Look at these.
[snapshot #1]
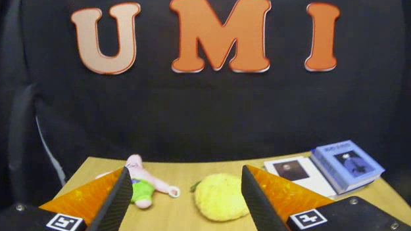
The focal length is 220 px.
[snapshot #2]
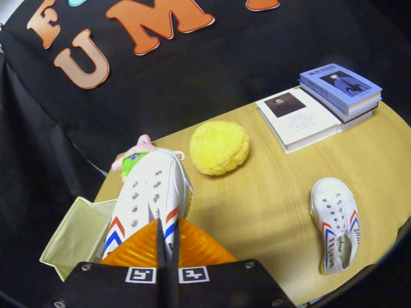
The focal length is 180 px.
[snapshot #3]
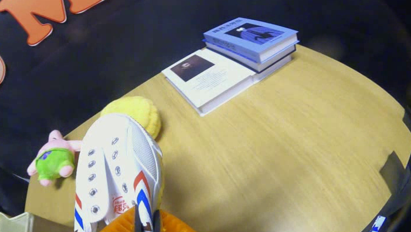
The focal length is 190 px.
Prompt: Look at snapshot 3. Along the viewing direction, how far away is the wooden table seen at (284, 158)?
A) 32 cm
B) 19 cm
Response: A)

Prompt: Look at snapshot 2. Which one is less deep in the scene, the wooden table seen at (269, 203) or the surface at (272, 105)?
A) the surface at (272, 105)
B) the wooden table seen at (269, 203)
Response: B)

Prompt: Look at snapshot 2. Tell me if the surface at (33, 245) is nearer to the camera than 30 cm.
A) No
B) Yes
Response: A)

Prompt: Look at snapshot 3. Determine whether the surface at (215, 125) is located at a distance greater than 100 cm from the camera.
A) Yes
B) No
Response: B)

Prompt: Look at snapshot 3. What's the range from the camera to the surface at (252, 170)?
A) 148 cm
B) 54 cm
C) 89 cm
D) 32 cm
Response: D)

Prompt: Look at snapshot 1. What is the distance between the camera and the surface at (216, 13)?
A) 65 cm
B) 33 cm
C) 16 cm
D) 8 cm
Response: A)

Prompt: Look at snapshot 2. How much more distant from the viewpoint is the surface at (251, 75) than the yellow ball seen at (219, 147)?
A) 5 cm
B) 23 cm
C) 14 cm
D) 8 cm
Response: B)

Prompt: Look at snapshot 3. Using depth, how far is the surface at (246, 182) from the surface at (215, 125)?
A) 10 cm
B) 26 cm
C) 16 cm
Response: C)

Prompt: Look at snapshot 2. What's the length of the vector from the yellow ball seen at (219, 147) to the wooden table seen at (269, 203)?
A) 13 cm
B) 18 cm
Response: B)

